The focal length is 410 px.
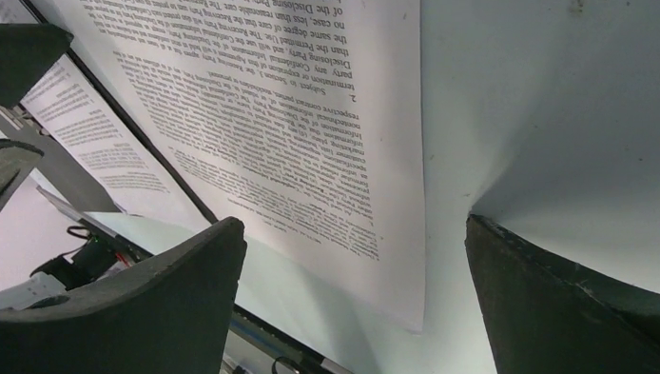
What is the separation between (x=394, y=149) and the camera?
0.14m

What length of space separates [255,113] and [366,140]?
59 millimetres

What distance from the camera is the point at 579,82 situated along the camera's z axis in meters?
0.09

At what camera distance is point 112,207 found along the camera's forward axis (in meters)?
0.54

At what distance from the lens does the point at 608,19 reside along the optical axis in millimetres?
77

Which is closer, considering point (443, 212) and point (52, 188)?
point (443, 212)

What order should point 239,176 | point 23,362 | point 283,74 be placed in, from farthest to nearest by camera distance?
1. point 239,176
2. point 283,74
3. point 23,362

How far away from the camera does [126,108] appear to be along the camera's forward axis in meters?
0.27

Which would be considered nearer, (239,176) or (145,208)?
(239,176)

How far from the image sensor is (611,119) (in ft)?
0.29

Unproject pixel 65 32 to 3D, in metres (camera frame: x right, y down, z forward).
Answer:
(-0.152, -0.089, 0.241)

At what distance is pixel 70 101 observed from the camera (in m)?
0.33

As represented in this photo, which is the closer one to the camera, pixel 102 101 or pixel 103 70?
pixel 103 70

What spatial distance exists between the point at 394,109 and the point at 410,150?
0.65 inches

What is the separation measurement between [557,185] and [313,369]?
449mm

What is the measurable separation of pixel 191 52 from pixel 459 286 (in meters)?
0.15

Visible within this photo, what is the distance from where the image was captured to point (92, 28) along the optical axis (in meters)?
0.22

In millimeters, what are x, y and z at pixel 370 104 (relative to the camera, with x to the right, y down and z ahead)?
(14, -27, 135)

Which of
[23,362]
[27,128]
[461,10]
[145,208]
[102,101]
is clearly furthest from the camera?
[27,128]

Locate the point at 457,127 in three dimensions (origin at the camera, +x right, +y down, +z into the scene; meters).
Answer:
(0.038, -0.018, 0.119)

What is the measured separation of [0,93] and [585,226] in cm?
32.3

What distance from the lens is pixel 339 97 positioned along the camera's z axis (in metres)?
0.14

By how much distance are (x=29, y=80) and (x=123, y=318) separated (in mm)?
252
